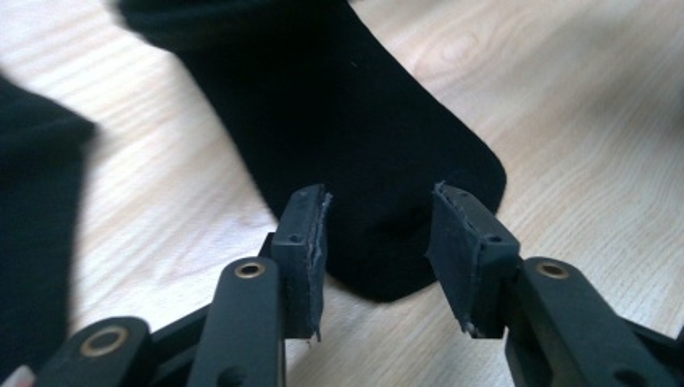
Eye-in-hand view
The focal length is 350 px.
(1) Find the distance between the spot at <378, 370> and the camera. Roughly is fine.
Solution: I'd estimate 10 centimeters.
(2) Is the spot at <68, 199> farther from the camera than the spot at <655, 171>, or is it the other way around?
Solution: It's the spot at <655, 171>.
(3) Kindly provide the distance between the spot at <655, 171> and the spot at <39, 186>. Roughly is fine.
Solution: Approximately 24 centimeters.
(4) Tell me the distance between the camera and the spot at <150, 165>. Roughly is fine.
Solution: Approximately 13 centimeters.
(5) What depth does the camera see the spot at <326, 200> at? Roughly is fine.
Solution: 11 centimeters or so.
